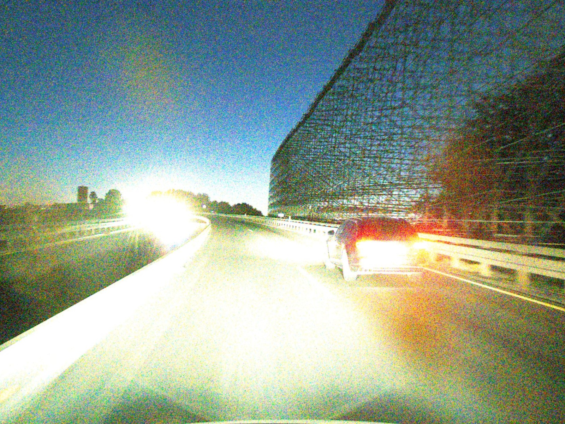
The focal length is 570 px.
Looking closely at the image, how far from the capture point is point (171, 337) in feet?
22.9

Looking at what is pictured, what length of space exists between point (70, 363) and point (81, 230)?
27816 millimetres

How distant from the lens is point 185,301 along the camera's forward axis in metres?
9.73

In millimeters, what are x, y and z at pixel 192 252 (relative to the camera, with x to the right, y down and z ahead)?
(-3167, 1342, 19959)

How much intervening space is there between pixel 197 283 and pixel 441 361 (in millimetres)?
7035

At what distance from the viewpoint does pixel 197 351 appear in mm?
6358

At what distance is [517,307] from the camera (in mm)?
9617

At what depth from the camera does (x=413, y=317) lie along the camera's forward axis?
862 centimetres

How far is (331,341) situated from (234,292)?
4287 millimetres

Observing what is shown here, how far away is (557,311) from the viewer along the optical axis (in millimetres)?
9317

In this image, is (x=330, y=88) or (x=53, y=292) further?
(x=330, y=88)

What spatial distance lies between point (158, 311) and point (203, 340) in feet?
7.28

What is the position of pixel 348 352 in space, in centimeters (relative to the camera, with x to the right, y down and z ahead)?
(73, 148, 633)

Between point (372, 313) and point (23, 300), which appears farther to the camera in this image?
point (23, 300)

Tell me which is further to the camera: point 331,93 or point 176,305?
point 331,93

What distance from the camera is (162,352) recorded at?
20.4 feet

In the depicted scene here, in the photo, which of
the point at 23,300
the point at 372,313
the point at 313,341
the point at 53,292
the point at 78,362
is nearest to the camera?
the point at 78,362

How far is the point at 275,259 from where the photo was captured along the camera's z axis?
61.5ft

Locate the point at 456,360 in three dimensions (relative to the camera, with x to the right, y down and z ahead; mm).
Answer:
(1857, 1509, 6160)

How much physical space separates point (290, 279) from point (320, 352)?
6922 millimetres

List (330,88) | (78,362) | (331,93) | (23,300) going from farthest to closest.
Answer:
(330,88) → (331,93) → (23,300) → (78,362)

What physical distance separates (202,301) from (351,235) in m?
4.90

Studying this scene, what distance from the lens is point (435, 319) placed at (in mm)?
8532
